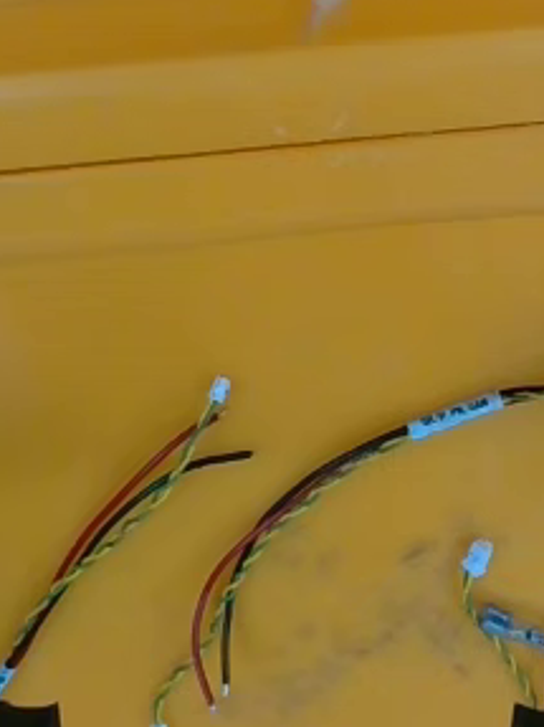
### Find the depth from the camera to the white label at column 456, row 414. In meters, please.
0.245 m

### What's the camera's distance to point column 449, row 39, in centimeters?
14.6 cm

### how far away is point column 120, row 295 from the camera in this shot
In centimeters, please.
23.3 cm

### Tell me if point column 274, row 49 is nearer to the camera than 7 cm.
No

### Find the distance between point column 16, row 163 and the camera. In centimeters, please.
15.4 cm

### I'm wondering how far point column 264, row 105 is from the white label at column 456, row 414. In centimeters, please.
11.7 cm

